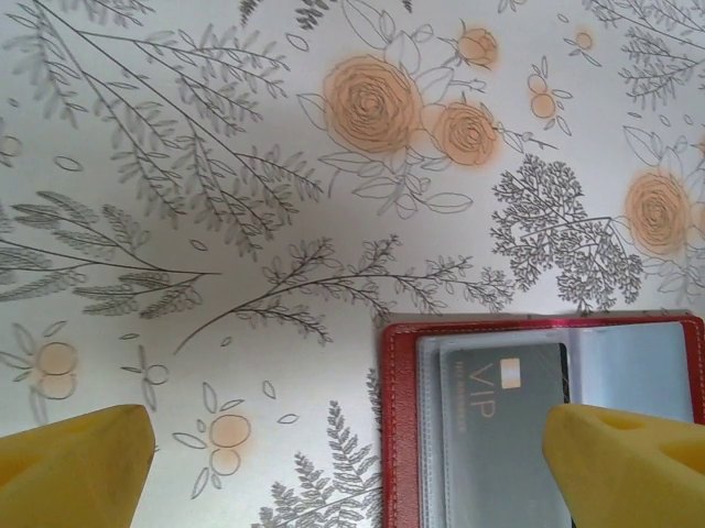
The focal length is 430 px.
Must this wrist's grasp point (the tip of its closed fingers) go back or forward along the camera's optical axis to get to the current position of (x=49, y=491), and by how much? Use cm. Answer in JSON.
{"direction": "back", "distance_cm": 3.4}

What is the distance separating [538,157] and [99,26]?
17.4 centimetres

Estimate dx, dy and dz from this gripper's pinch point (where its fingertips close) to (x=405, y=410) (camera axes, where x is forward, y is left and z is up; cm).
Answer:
(6.7, -1.7, -2.0)

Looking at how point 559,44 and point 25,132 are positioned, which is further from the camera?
point 559,44

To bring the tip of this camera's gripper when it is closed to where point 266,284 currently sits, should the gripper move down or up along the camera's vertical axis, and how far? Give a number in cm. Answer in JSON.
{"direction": "up", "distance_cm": 2.7}

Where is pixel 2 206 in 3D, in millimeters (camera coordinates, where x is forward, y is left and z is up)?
(131, 109, 18)

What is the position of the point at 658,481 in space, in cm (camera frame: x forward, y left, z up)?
(6.5, -4.7, -3.3)

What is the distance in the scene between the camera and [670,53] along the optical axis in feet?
0.70

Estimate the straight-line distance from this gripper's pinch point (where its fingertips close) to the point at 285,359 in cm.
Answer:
6.3

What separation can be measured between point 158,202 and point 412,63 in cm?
11.2

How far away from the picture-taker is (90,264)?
0.446 ft

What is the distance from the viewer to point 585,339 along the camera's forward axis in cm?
18.6

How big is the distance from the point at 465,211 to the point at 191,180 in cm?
10.5

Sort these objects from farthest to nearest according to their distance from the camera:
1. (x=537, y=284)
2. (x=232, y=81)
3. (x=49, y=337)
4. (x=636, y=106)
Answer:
(x=636, y=106), (x=537, y=284), (x=232, y=81), (x=49, y=337)

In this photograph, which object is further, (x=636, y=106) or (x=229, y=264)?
(x=636, y=106)

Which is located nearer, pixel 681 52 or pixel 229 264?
pixel 229 264

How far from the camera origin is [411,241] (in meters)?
0.17

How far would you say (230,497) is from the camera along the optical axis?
142 mm

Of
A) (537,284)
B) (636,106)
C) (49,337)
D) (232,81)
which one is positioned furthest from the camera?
(636,106)

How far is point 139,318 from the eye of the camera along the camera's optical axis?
0.455ft

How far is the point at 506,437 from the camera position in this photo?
171mm

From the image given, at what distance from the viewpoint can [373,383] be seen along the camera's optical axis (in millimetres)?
158

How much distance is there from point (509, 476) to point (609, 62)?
0.636ft

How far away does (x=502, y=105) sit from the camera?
0.602ft

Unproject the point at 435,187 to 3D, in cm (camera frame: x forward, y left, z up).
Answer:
(17.2, -3.2, 3.1)

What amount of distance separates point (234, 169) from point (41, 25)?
0.244ft

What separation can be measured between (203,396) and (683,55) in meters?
0.27
